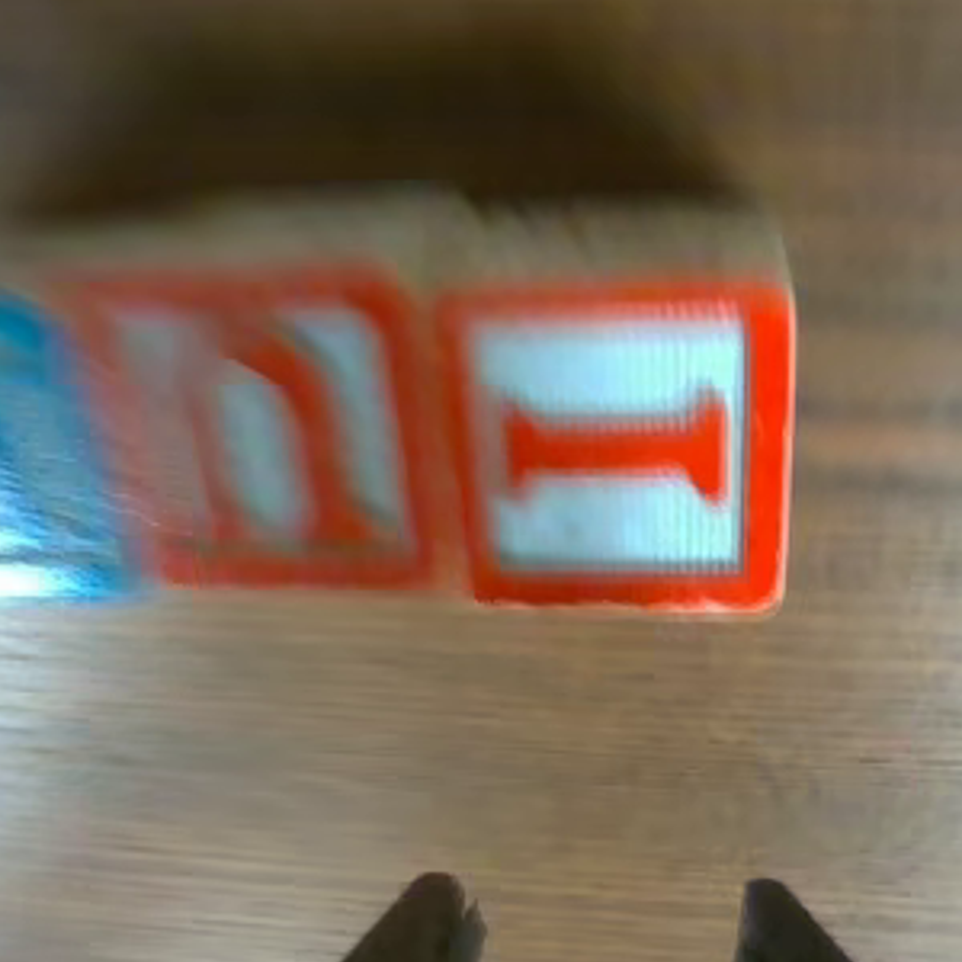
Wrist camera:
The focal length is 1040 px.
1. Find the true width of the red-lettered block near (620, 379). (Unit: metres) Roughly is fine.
0.03 metres.
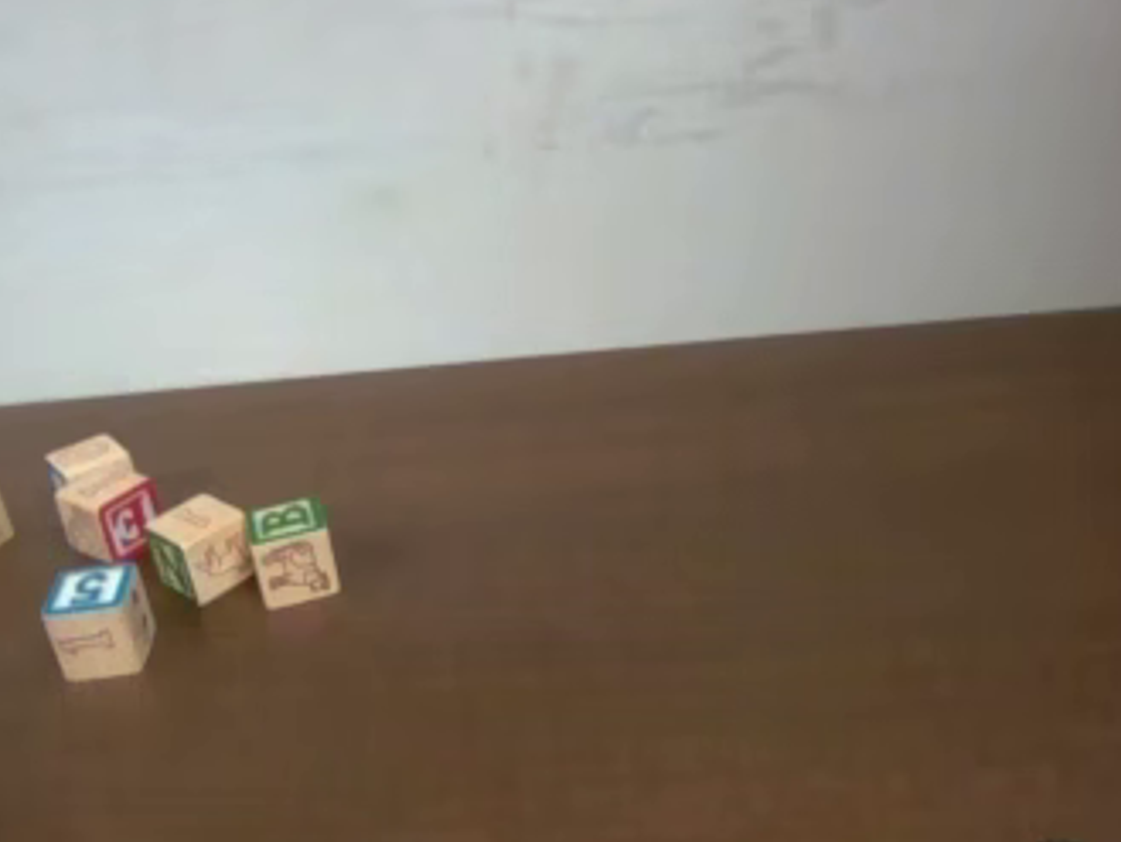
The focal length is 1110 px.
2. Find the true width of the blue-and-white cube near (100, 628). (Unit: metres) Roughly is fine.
0.04 metres.
